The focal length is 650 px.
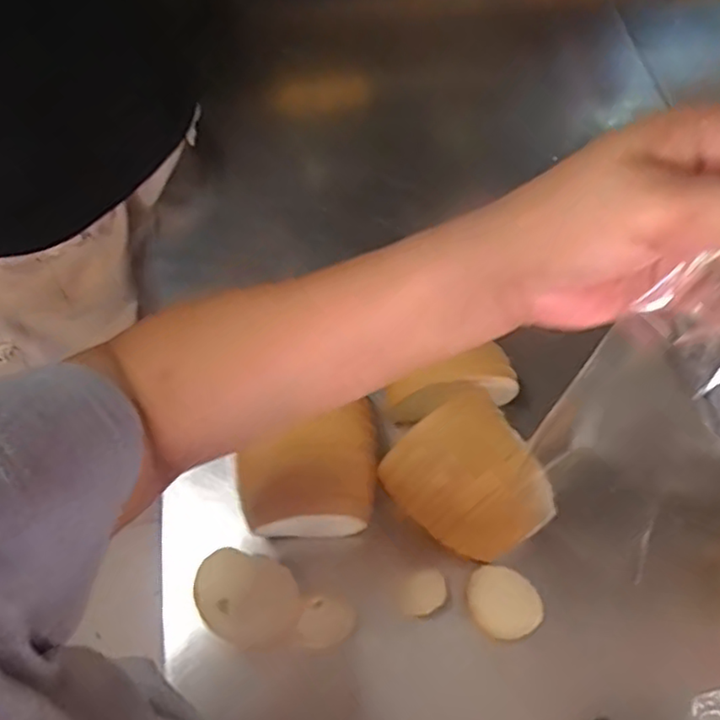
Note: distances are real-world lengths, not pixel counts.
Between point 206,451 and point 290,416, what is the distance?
0.048 metres

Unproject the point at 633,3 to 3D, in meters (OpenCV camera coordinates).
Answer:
(0.448, -0.583, 1.059)

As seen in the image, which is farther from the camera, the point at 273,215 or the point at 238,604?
the point at 273,215

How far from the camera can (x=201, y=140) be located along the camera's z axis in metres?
0.717

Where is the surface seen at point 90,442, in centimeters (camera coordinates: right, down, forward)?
(-10.9, 3.3, 26.3)

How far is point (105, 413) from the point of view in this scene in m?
0.273

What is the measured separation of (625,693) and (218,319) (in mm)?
860

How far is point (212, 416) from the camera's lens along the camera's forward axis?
31.2 cm

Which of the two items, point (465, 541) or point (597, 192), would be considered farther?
point (465, 541)

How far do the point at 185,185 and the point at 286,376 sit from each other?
510mm

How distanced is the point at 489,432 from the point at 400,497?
89 millimetres

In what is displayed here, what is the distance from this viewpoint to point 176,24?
70.6 cm

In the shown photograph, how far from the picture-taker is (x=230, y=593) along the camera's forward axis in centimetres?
50.8

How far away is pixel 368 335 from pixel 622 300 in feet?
0.349

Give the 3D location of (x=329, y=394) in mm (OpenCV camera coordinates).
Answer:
(-15, 17, 307)

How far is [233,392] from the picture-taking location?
1.003ft

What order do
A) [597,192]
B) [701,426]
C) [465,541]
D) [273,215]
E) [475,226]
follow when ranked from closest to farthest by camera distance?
[597,192] → [475,226] → [701,426] → [465,541] → [273,215]

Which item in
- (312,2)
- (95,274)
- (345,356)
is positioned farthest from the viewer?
(312,2)

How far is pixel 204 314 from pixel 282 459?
21.2cm

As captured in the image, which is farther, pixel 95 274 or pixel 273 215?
pixel 273 215

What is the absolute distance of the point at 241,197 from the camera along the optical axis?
833 millimetres

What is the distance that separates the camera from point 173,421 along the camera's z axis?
12.35 inches

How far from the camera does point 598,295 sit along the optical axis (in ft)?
0.828
